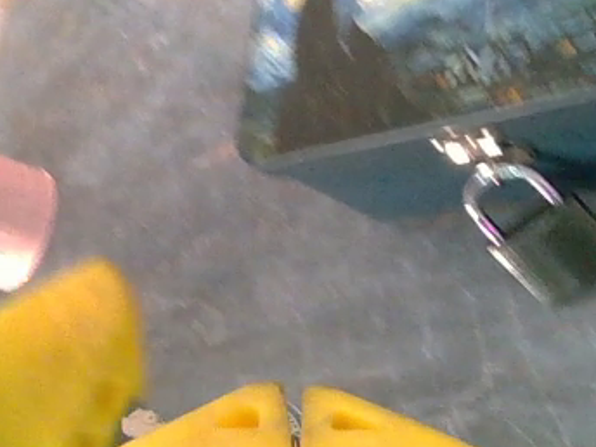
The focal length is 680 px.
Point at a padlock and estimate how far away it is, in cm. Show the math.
Position in the image: (562, 253)
Opposite edges: (501, 264), (567, 198)
Apparent size = sqrt((567 - 501)^2 + (264 - 198)^2) = 93 px
True size: about 3.0 cm
Distance = focal length * true size / apparent size = 680 * 3.0 / 93 = 21.9 cm
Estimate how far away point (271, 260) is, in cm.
32.0
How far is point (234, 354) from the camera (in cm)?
31.4
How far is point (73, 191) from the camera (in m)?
0.47
